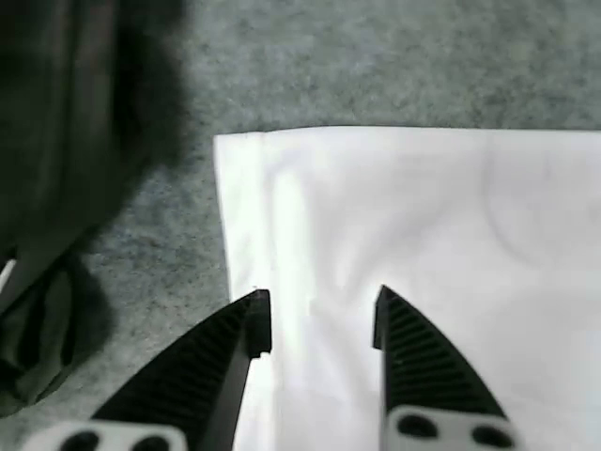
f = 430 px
### Any idea how far the spot at (382, 317) is from the spot at (408, 245)?
A) 2.7 inches B) 6.8 inches C) 4.3 inches
A

### Which one is deeper in the image, the spot at (157, 76) or the spot at (40, 63)?
A) the spot at (157, 76) B) the spot at (40, 63)
A

### How far away from the viewer does the spot at (45, 297) sit?
A) 6.7 inches B) 3.2 inches
A

### distance from the spot at (40, 63) to the spot at (17, 100)?
A) 0.9 inches B) 0.5 inches
B

### Looking at this photo, what's the depth of the spot at (420, 326)?
A) 4.2 inches B) 8.8 inches C) 2.0 inches
A

### Need the closer of the spot at (408, 245) and the spot at (382, 317) to the camera.
A) the spot at (382, 317) B) the spot at (408, 245)
A

